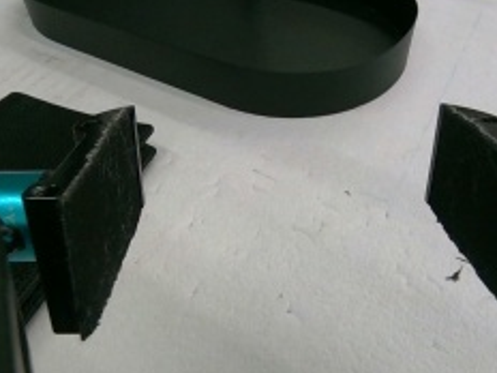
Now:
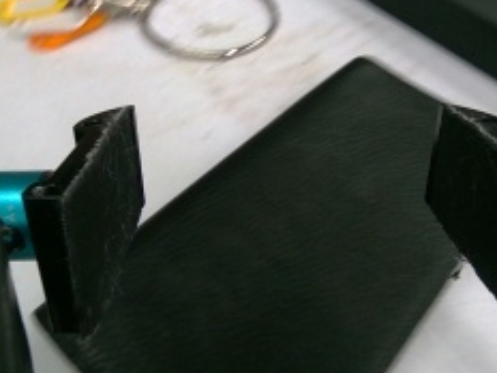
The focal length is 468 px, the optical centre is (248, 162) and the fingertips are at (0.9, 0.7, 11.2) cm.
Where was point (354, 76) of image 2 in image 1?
[5, 110]
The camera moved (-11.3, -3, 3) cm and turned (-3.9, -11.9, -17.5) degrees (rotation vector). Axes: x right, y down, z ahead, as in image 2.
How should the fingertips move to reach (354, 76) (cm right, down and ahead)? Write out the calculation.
Same point in image 1: (5, 110)
Lens distortion: small
With the camera's turn undone = (5, 110) rotated by (3.9, 11.9, 17.5) degrees = (143, 31)
Shift in x = 143 − 354 = -211 px
Pixels from centre = 143 − 248 = -105 px
Depth = (focal length × move right − pixels from centre × move ahead) / shift = (468 × (-11.3) − (-105) × 3) / (-211) = (-5288.4 − (-315)) / (-211) = -4973.4 / (-211) = 23.6 cm
Right of the camera = (x − centre x) × depth / focal length = (354 − 248) × 23.6 / 468 = 5.3 cm
Down from the camera = (y − centre y) × depth / focal length = (76 − 162) × 23.6 / 468 = -4.3 cm
Offset = (right, down, depth) − fingertips = (5.3, -4.3, 23.6) − (0.9, 0.7, 11.2) = (4.4, -5.0, 12.4) cm
Would closing now pinch that exact spot? no
